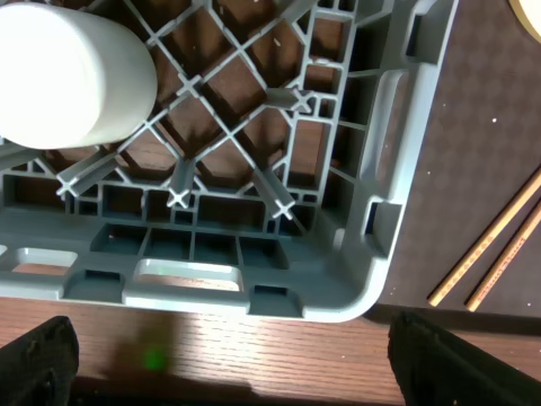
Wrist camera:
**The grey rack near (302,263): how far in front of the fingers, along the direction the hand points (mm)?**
around 125 mm

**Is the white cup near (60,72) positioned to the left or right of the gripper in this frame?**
left

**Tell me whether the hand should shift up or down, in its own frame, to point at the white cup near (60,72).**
up

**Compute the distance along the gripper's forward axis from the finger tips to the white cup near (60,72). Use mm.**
around 82 mm

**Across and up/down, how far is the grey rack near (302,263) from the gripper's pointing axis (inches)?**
right by 1.9 in, down by 2.6 in

